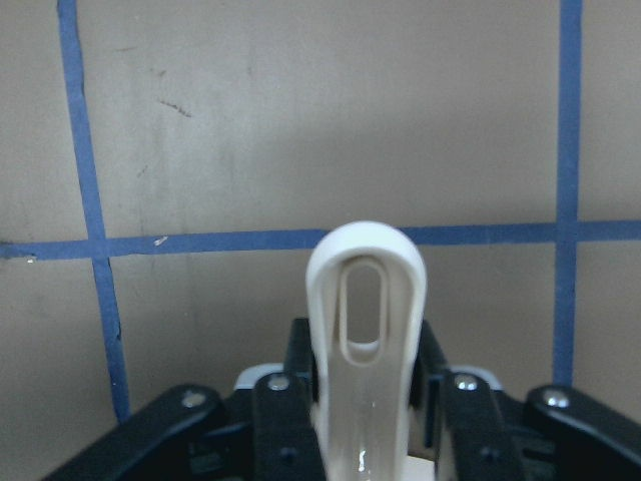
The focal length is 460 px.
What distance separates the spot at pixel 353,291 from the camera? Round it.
Estimated at 24 cm.
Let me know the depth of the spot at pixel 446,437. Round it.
9 cm from the camera.
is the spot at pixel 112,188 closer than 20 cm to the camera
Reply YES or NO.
NO
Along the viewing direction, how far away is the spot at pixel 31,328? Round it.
Roughly 26 cm from the viewpoint.
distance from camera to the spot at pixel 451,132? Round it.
The depth is 22 cm.
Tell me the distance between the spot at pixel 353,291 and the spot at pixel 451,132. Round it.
~9 cm
